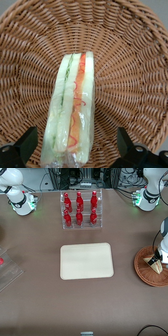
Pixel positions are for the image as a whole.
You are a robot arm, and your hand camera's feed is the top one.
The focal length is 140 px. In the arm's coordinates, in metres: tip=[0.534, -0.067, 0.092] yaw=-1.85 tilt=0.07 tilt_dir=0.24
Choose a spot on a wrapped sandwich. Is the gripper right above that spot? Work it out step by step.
Wrapped sandwich: pixel (71, 112)
Where the gripper would land: (78, 129)
Offset right in the image ≈ -0.005 m
Offset up in the image ≈ 0.026 m
Image right, in the arm's axes = (cos(yaw), sin(yaw)) = (cos(-1.85), sin(-1.85)) = (-0.276, -0.961)
Image up, in the arm's axes = (-sin(yaw), cos(yaw)) = (0.961, -0.276)
Move = offset right × image right + offset up × image up = -0.005 × (-0.276, -0.961) + 0.026 × (0.961, -0.276) = (0.026, -0.002) m
New position = tip + move = (0.534, -0.067) + (0.026, -0.002) = (0.560, -0.069) m
Length of the move = √(0.026² + (-0.002)²) = 0.026 m
Lined up (within 0.02 m)? 0.026 ≥ 0.02, so no
